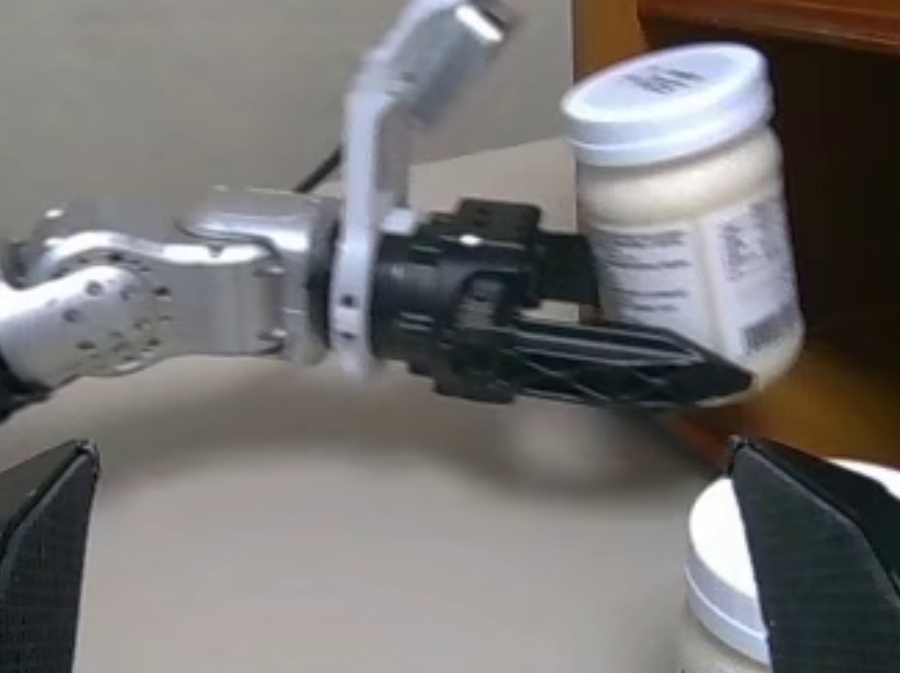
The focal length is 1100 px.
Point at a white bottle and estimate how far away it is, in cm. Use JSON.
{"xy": [668, 131], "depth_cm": 29.1}
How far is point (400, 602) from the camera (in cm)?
35.7
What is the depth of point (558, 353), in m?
0.320
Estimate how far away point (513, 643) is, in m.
0.332
